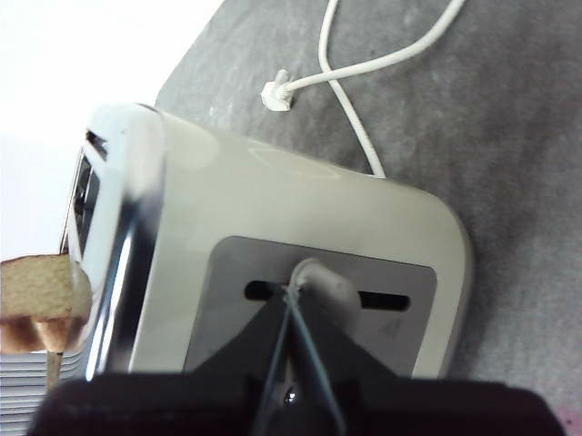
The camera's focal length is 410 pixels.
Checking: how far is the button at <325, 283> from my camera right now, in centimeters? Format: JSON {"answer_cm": 14.0}
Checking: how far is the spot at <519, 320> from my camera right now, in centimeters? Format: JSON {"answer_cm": 20.1}
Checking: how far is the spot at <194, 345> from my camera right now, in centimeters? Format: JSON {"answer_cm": 13.6}
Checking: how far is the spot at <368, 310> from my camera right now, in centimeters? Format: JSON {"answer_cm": 17.1}
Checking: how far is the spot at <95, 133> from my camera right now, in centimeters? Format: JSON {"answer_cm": 22.7}
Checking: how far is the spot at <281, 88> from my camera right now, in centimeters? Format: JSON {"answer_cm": 42.3}
